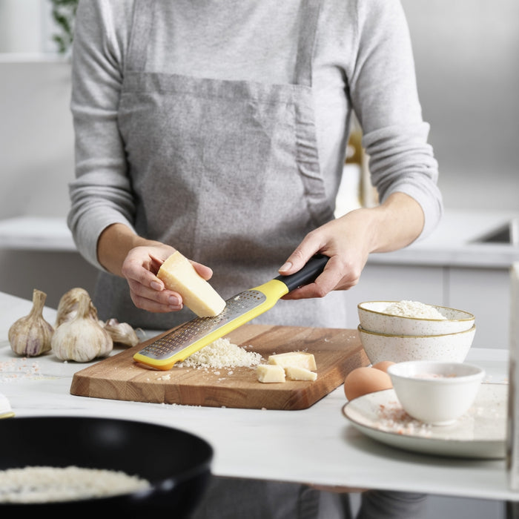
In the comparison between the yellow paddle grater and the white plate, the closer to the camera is the white plate.
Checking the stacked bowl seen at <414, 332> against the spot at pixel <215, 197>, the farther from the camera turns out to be the spot at pixel <215, 197>.
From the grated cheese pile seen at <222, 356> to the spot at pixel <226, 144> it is 0.5 m.
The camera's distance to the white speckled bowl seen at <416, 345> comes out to 1.6 m.
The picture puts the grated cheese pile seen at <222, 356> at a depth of 1.7 m.
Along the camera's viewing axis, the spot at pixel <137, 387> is 1.6 m out.
